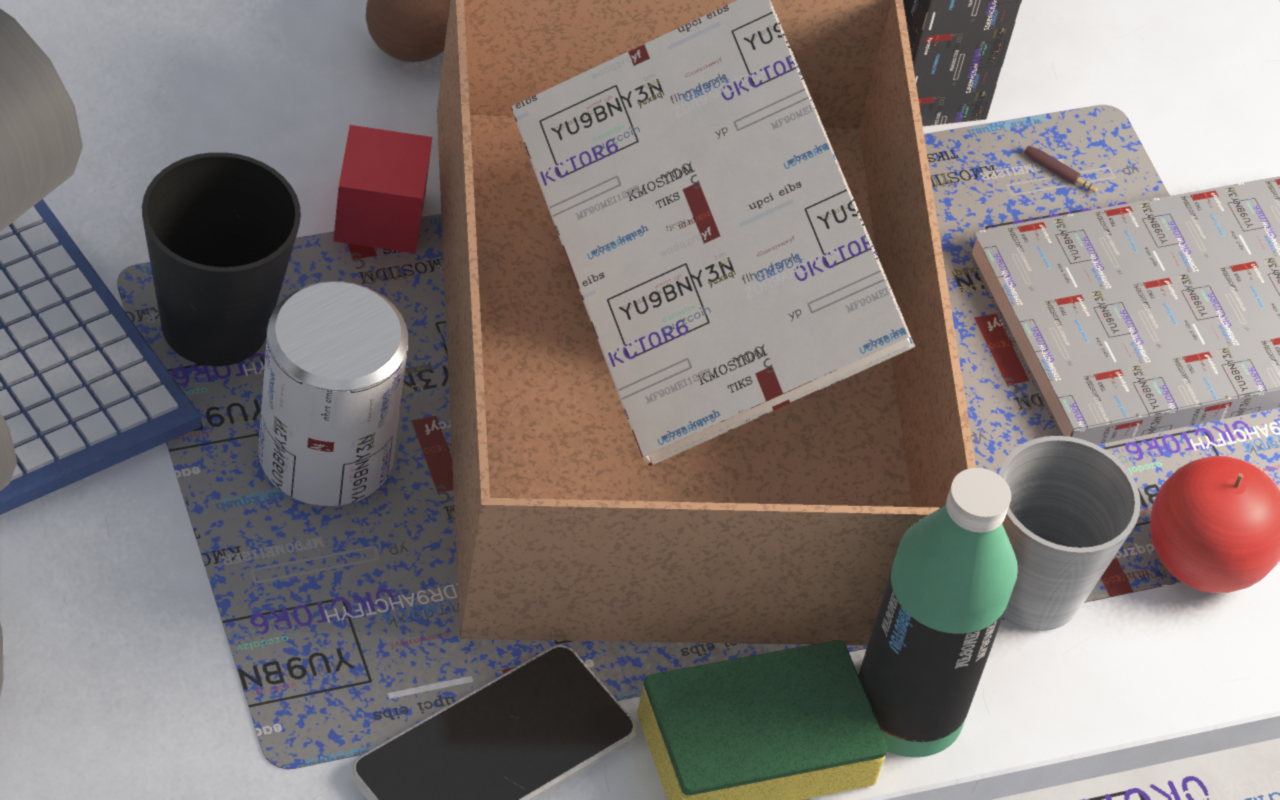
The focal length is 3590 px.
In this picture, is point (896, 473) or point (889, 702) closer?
point (889, 702)

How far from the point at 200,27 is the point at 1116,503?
63.4 cm

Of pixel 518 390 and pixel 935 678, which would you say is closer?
pixel 935 678

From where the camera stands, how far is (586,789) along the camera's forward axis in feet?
6.104

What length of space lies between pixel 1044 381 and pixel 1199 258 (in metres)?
0.137

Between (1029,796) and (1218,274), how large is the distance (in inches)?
27.54

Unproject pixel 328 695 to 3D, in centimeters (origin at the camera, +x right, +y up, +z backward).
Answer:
(-16.3, -15.4, -187.5)

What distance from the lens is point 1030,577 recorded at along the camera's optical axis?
6.283 feet

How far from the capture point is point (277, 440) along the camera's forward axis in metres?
1.918

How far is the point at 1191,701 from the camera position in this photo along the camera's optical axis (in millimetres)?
1945

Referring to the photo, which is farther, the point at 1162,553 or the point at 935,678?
the point at 1162,553

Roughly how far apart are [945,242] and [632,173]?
0.855 ft

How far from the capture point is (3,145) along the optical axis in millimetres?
1473

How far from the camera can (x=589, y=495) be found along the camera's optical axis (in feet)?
6.477

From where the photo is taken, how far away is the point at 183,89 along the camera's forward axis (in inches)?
83.74

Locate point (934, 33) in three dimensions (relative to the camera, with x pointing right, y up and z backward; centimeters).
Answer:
(17.4, 21.6, -211.8)

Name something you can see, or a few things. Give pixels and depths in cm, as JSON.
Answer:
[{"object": "book", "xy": [709, 229], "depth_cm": 192.3}, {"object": "sponge", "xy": [763, 727], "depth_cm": 185.7}]

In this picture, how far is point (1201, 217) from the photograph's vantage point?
7.023 feet
